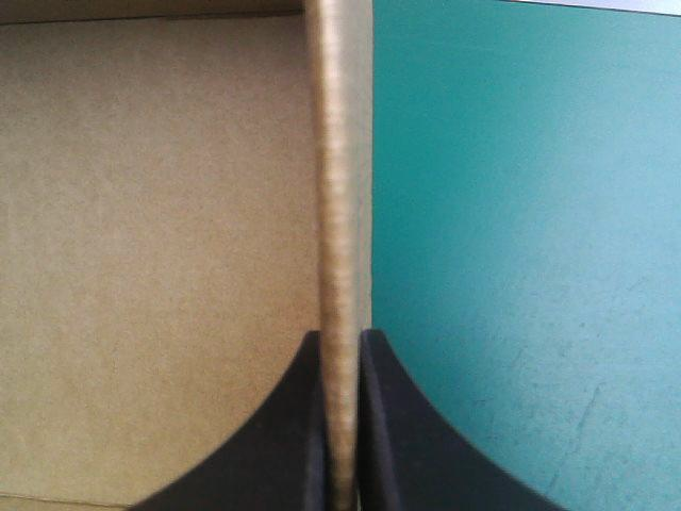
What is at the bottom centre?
Dark gripper fingers
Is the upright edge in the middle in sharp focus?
No, it's blurry
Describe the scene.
A brown cardboard surface, probably part of a box, fills the left side, with a blurry upright edge running down the middle. A smooth teal-green surface covers the right side. Dark gripper fingers reach in from the bottom on either side of the edge.
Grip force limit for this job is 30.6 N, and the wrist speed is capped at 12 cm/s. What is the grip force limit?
The grip force limit is 30.6 N.
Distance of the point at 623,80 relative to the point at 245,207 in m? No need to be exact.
0.33
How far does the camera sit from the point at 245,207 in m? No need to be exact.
0.17
